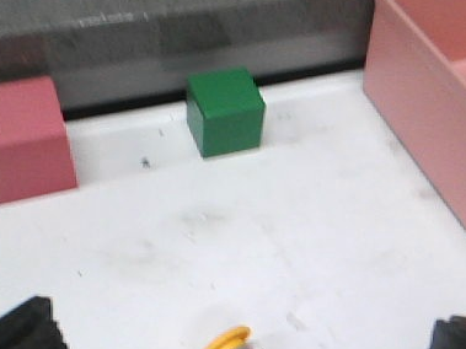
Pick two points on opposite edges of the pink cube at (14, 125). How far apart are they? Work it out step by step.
Real size ~ 8.0 cm
Edges: (5, 83), (30, 197)
Size in the image = sqrt((30 - 5)**2 + (197 - 83)**2) = 117 px
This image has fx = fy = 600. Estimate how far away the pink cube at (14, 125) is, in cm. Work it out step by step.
Depth = focal length * real size / size in the image = 600 * 8.0 / 117 = 41.0 cm
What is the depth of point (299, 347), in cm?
38.0
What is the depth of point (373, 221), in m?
0.445
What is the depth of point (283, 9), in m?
0.464
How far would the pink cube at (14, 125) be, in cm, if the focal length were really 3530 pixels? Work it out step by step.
Depth = focal length * real size / size in the image = 3530 * 8.0 / 117 = 241.4 cm
